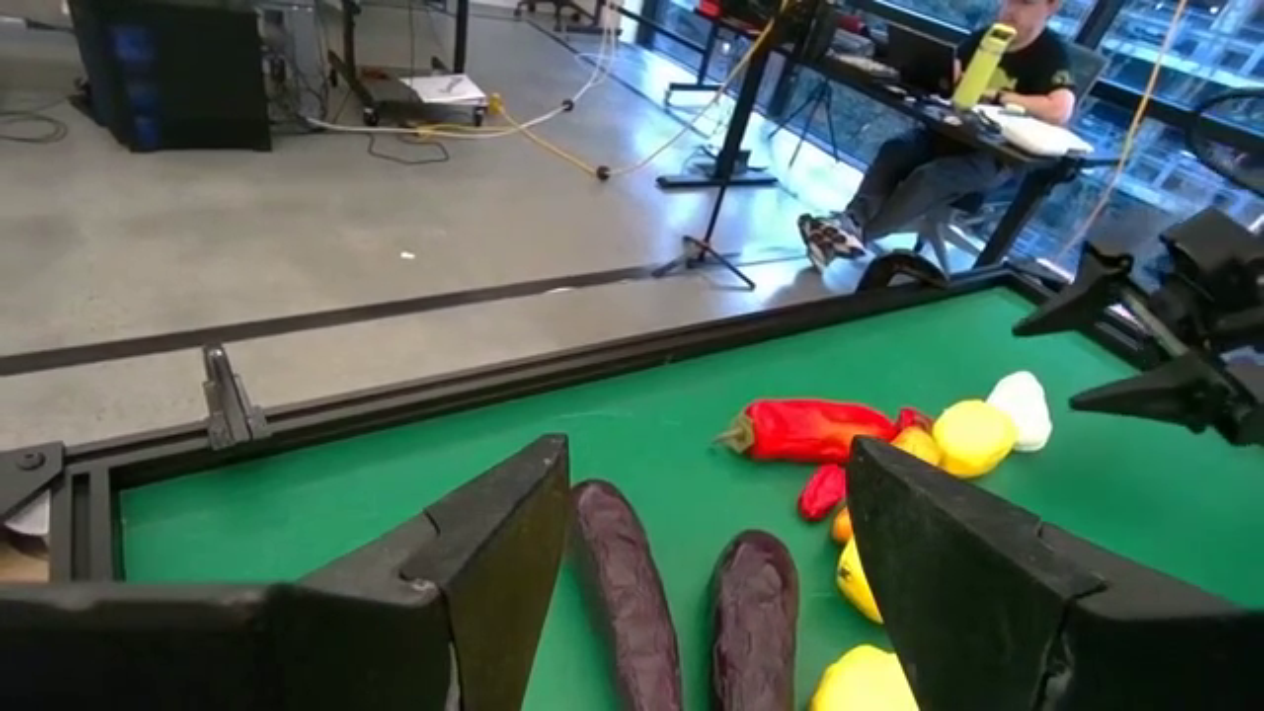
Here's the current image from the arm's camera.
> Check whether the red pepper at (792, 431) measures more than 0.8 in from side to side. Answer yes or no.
yes
